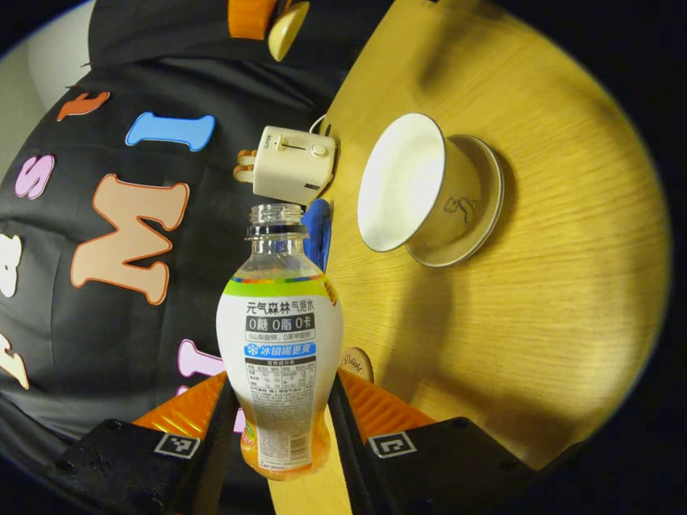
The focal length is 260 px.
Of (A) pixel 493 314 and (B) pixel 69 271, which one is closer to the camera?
(A) pixel 493 314

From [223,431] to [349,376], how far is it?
0.071 metres

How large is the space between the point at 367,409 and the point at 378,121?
1.214ft

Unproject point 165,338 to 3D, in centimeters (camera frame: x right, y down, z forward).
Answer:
(-43.1, 23.2, 49.9)

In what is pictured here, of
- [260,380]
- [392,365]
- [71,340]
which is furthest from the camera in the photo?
[71,340]

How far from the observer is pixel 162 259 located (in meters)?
0.535

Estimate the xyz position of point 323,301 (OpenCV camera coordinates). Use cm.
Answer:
(-0.8, 2.0, 10.2)

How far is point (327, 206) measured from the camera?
1.433 feet

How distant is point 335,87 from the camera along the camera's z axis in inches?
23.53

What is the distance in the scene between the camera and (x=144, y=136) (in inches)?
20.69

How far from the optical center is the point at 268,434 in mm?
96

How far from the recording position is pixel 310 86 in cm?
59.1

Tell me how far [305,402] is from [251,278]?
0.219 ft

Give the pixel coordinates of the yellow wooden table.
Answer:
(543,308)

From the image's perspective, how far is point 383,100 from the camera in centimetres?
30.7

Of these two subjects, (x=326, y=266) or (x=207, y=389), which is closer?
(x=207, y=389)

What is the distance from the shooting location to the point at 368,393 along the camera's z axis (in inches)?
4.19

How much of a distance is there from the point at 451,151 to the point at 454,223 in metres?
0.036
